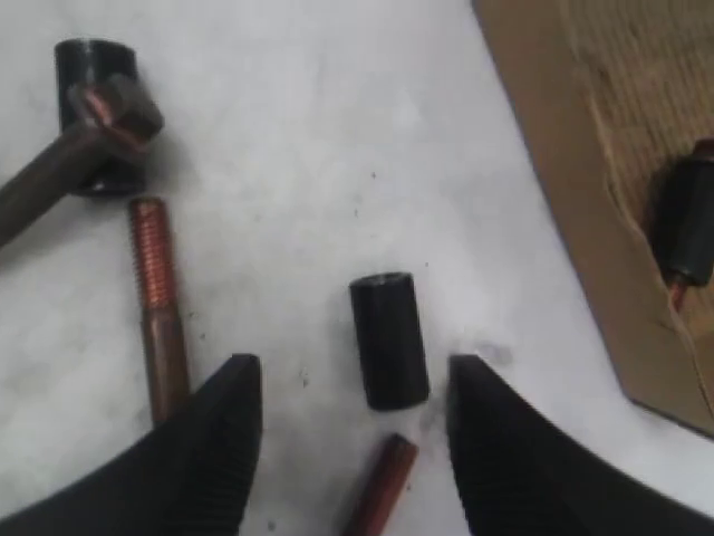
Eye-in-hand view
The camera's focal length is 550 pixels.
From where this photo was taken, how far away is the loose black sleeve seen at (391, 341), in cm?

15.4 cm

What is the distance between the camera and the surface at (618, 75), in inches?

7.6 in

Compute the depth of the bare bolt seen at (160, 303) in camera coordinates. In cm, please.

14.1 cm

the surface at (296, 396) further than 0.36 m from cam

nope

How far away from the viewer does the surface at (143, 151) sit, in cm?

12.9 cm

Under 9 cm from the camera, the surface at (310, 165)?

nope

